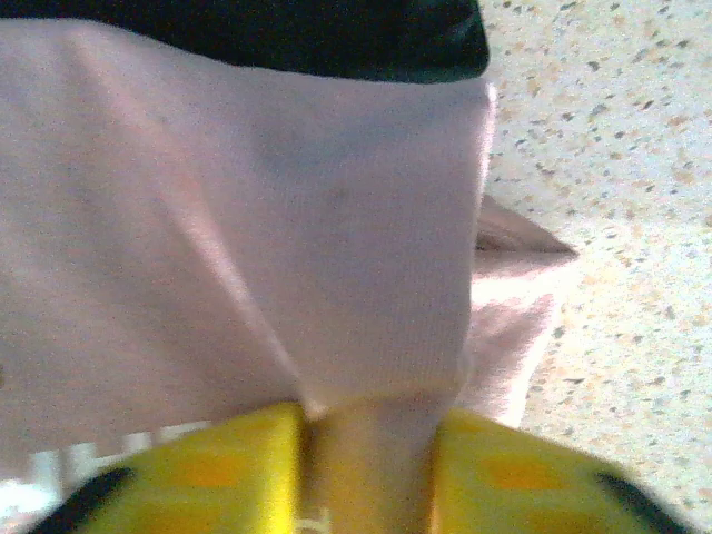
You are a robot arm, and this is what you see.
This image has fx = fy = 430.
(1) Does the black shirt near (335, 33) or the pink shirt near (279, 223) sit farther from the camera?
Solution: the black shirt
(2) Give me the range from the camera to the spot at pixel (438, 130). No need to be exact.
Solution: 0.11 metres
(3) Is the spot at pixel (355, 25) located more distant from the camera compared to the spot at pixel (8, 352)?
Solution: yes
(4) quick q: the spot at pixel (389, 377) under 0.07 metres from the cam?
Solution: no
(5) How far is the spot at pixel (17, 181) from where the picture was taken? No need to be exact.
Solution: 0.11 metres
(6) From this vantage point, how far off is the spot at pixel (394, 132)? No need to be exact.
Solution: 0.11 metres
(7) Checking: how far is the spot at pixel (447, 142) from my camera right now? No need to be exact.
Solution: 0.11 metres
